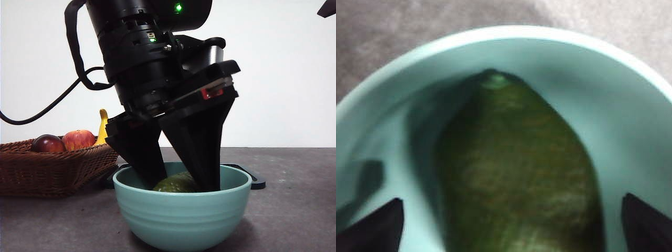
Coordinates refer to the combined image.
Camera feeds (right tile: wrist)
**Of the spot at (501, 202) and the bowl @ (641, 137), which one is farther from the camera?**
Looks like the bowl @ (641, 137).

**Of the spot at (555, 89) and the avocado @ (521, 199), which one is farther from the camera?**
Looks like the spot at (555, 89).

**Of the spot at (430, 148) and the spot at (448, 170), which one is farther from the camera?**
Looks like the spot at (430, 148).

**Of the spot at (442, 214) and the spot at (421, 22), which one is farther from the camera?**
Looks like the spot at (421, 22).

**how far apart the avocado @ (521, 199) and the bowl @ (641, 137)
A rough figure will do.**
It's about 50 millimeters.

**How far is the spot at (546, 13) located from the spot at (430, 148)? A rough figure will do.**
About 70 millimeters, straight-line.

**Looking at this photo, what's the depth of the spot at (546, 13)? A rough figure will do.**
Roughly 160 millimeters from the viewpoint.

